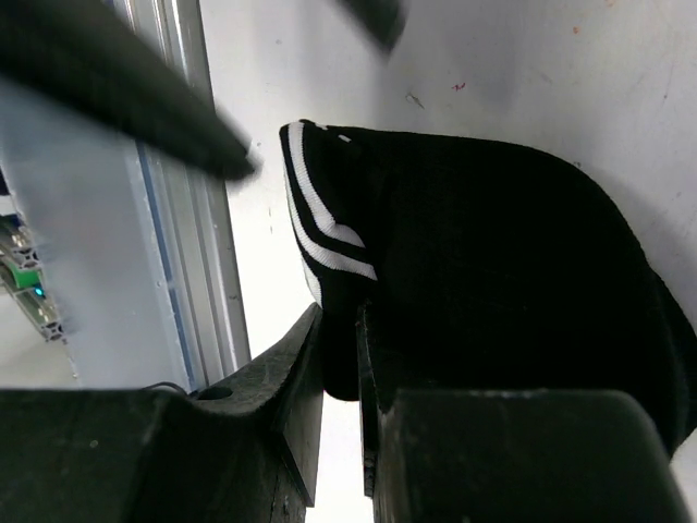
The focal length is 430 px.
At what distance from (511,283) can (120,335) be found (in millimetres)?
420

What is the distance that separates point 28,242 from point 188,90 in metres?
0.70

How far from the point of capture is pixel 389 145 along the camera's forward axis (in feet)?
0.41

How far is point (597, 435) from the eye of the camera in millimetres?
32

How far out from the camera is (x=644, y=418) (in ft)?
0.11

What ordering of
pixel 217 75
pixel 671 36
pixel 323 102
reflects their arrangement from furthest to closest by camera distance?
pixel 217 75
pixel 323 102
pixel 671 36

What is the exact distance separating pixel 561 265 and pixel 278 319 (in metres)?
0.14

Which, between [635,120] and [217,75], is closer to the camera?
[635,120]

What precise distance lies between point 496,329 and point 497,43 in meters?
0.07

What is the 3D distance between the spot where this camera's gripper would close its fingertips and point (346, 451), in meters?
0.09

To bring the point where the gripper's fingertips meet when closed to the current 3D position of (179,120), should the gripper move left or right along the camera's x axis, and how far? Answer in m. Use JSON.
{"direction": "left", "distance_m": 0.016}

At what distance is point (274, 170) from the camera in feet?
0.58

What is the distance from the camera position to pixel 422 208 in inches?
4.86

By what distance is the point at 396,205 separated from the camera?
0.422 feet

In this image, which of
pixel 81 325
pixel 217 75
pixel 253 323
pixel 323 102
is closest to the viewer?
pixel 323 102

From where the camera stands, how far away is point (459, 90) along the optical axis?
0.11m

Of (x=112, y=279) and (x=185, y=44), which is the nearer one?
(x=185, y=44)

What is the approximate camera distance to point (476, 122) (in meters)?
0.11

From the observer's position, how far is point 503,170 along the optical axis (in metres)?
0.11

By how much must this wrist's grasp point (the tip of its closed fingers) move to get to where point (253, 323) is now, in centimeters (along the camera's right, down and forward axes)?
(-5.1, 1.6, 8.0)

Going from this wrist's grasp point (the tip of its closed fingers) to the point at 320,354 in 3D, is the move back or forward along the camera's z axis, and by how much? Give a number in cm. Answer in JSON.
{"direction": "back", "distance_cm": 2.7}

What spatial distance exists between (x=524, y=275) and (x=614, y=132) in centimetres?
3.8

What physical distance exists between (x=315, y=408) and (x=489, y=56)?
0.10 m

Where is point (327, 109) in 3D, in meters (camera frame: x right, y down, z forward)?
(-0.010, -0.051, 0.147)

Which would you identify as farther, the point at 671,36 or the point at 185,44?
the point at 185,44

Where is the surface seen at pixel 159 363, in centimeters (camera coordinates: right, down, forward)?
(-16.3, 8.6, 35.1)

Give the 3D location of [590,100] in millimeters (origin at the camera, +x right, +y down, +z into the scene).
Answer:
(51, -35, 93)
